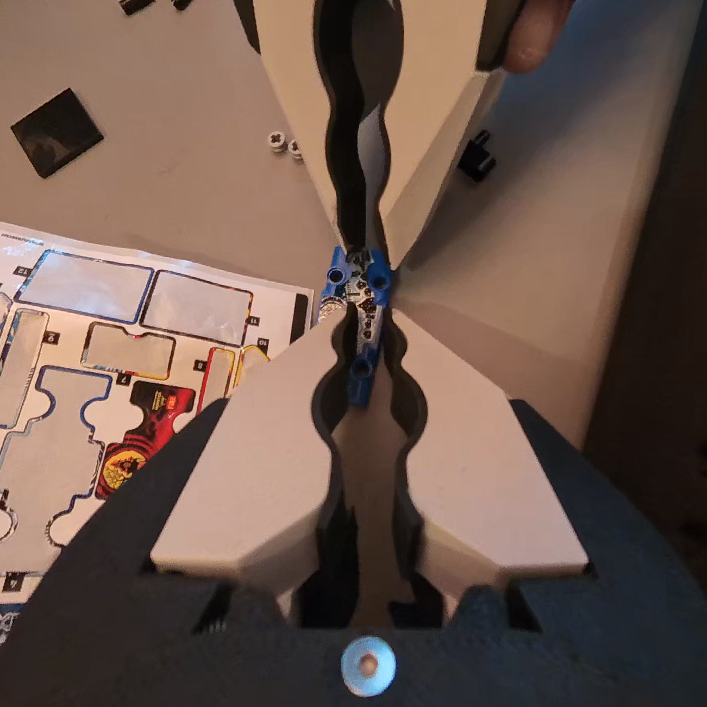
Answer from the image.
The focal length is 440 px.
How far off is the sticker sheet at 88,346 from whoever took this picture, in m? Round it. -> 0.13 m
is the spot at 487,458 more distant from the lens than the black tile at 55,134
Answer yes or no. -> No
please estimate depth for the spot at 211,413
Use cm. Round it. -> 9 cm
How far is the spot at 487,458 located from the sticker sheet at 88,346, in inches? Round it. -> 5 in
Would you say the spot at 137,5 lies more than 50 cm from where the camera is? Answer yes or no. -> No
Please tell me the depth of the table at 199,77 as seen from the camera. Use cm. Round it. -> 20 cm
